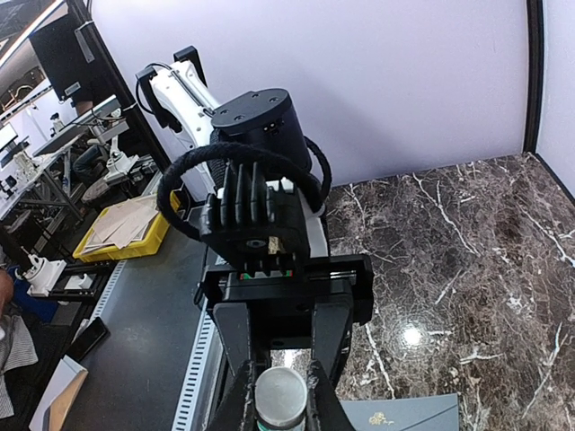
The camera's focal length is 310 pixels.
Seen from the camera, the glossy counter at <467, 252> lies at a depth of 49.8 cm.
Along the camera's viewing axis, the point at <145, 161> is 133.2 cm out.
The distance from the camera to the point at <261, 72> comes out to 63.9 cm.
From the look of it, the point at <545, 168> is 55.5 cm from the camera.
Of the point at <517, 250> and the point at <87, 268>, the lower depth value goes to the point at <517, 250>.
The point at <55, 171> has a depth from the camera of 295.6 cm.
